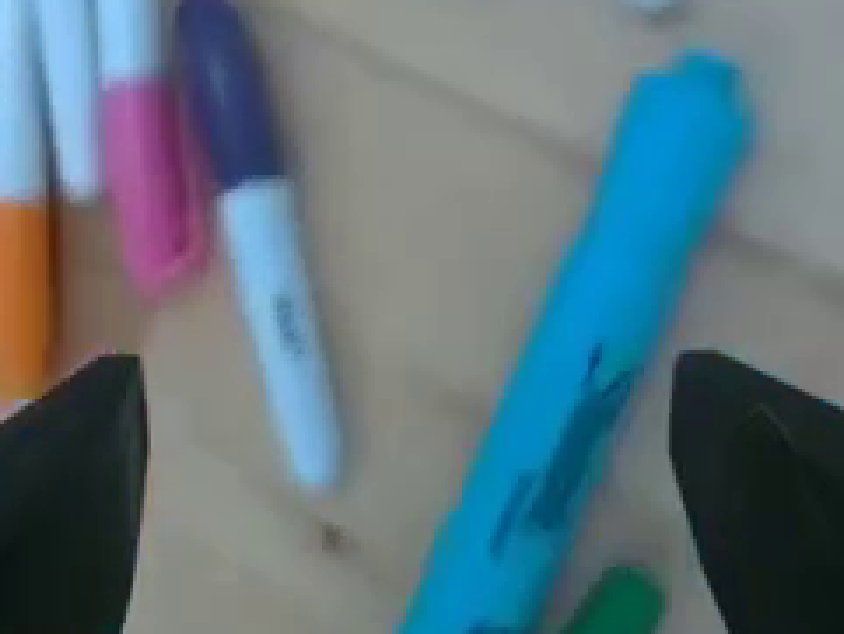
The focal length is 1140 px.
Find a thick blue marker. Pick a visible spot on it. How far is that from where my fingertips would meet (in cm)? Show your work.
Where the fingertips would meet: pixel (406, 389), depth: about 10.9 cm
Thick blue marker: pixel (548, 439), depth: about 16.2 cm
Ahead = object depth - fingertip depth = 16.2 - 10.9 = 5.3 cm
Right of the fingertips: about 2.5 cm
Down from the fingertips: about 1.6 cm
Total distance = sqrt(ahead^2 + right^2 + down^2) = sqrt(5.3^2 + 2.5^2 + 1.6^2) = 6.1 cm
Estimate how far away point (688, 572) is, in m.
0.168
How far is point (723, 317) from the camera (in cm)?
16.7
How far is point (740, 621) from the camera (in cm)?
9.2
